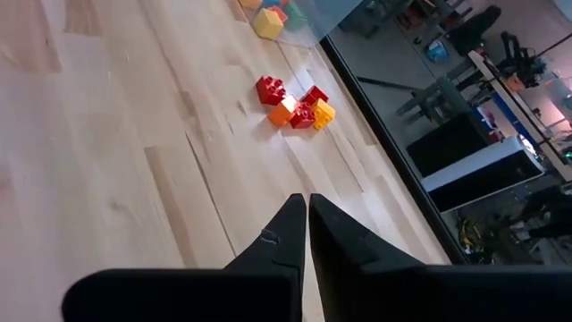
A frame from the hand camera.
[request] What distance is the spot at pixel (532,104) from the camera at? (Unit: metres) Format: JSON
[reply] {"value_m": 2.870}
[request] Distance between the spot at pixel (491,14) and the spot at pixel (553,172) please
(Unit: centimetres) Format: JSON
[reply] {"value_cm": 267.6}
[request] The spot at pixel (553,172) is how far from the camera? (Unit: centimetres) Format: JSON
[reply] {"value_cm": 224.7}
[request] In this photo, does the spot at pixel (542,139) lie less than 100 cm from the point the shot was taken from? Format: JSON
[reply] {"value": false}
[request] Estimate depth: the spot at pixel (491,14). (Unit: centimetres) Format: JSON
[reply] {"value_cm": 385.6}
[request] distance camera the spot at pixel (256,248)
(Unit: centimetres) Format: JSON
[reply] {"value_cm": 6.6}
